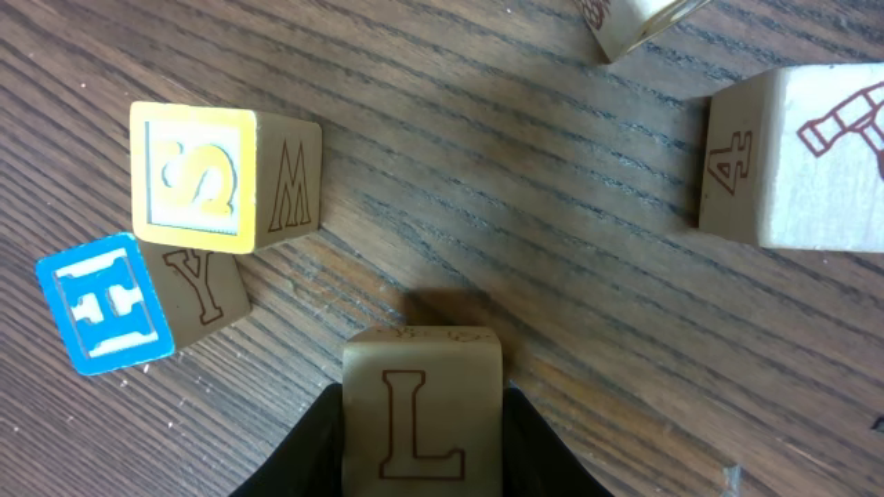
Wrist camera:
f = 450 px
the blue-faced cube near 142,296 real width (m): 0.029
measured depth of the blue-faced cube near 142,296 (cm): 10.2
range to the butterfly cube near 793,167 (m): 0.074
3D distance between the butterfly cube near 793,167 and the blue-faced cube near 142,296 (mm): 132
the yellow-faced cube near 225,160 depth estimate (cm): 9.3
